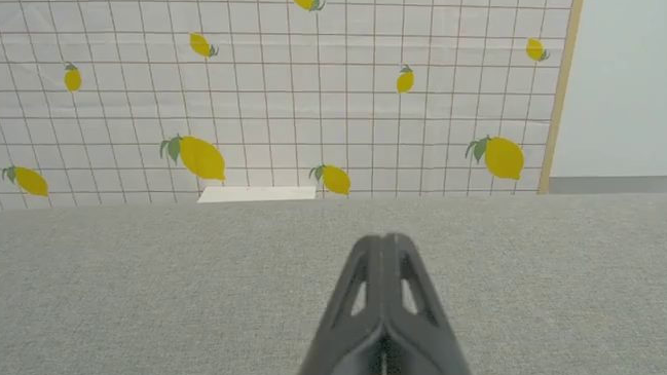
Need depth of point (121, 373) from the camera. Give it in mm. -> roughly 294 millimeters
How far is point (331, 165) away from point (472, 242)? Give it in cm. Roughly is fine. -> roughly 64 centimeters
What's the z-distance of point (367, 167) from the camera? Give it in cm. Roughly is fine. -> roughly 103 centimeters
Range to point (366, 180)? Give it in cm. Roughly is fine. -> roughly 104 centimeters
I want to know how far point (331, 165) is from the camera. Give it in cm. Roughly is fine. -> roughly 103 centimeters
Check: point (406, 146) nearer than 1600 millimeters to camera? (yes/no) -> yes
